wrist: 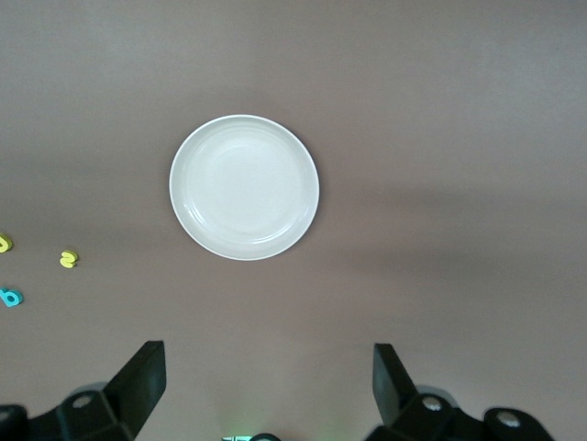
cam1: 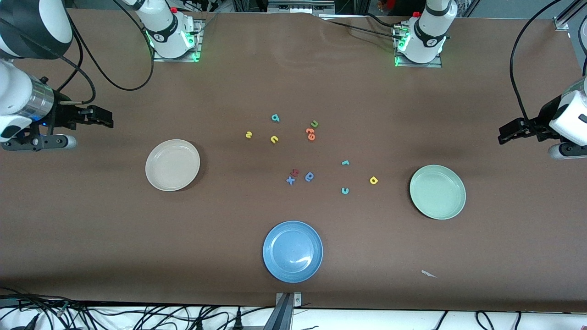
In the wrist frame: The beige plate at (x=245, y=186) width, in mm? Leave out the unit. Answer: 200
